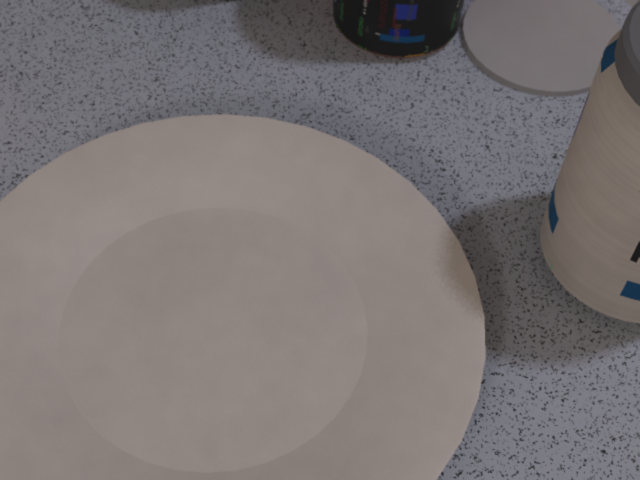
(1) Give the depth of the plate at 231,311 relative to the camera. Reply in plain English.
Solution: The depth of the plate at 231,311 is 0.444 m.
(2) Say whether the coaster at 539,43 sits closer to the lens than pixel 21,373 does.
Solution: no
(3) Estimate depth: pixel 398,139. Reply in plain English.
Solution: Pixel 398,139 sits 0.517 m from the camera.
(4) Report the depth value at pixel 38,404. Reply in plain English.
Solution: Measured from the camera, pixel 38,404 is 0.408 m away.
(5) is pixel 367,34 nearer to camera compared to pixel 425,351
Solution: no
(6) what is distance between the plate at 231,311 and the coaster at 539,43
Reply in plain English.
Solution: Going straight from the plate at 231,311 to the coaster at 539,43 covers 0.249 m.
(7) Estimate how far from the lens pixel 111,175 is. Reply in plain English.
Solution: The distance between the lens and pixel 111,175 is 0.477 m.
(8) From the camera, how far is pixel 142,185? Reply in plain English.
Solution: The range from the camera to pixel 142,185 is 0.478 m.
